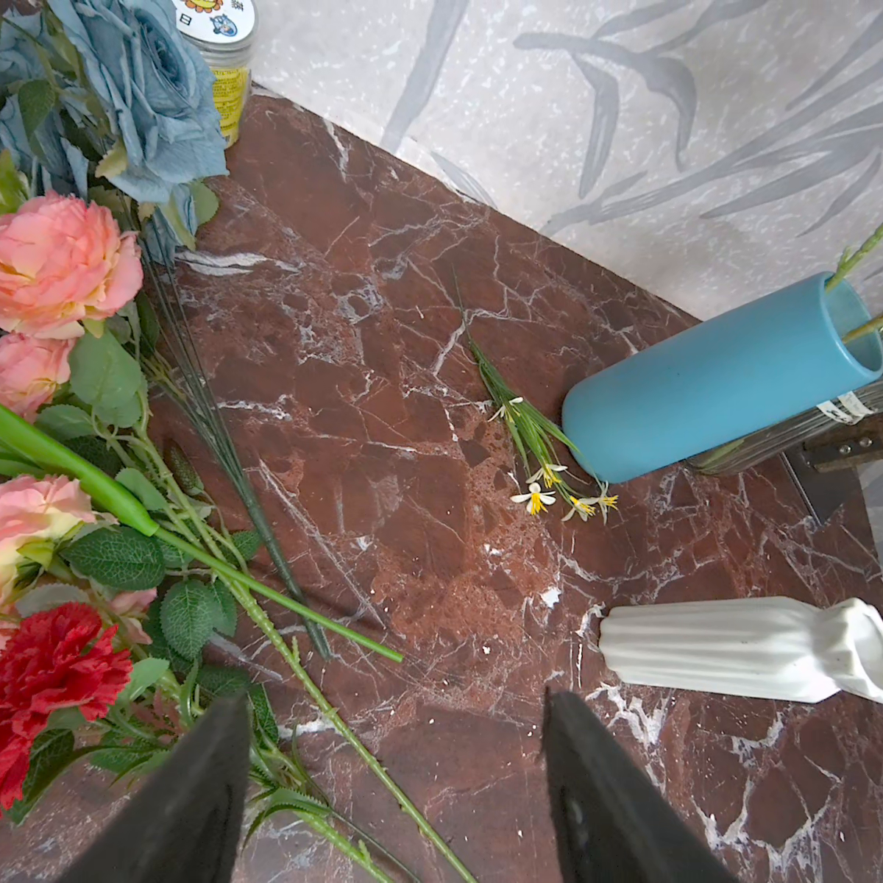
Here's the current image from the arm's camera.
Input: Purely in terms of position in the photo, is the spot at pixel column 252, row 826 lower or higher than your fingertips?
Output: lower
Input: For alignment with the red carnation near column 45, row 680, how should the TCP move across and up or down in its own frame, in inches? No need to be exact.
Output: 5 in left, 3 in down
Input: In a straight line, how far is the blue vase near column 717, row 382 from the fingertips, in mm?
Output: 356 mm
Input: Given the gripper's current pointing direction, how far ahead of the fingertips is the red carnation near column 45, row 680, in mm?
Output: 68 mm
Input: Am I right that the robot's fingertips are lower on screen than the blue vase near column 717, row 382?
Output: yes
